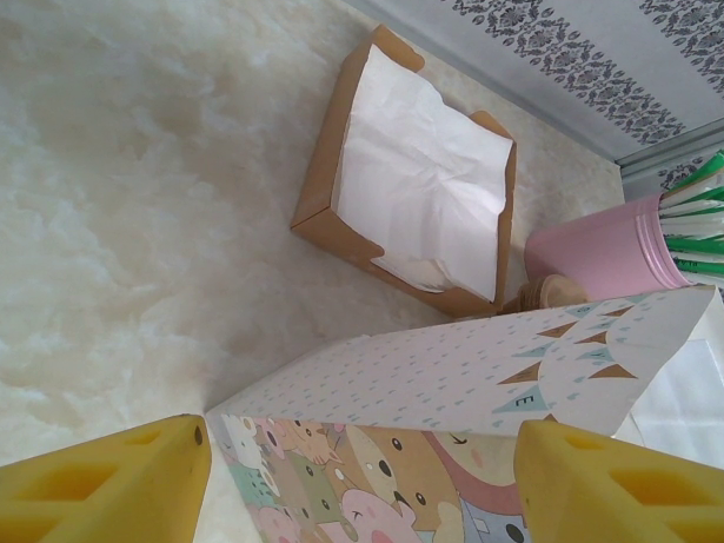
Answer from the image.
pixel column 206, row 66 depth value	37.1 centimeters
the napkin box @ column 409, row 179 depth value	41.9 centimeters
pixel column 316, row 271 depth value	39.1 centimeters
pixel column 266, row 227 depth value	37.2 centimeters
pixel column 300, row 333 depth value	36.9 centimeters
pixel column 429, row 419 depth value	15.4 centimeters
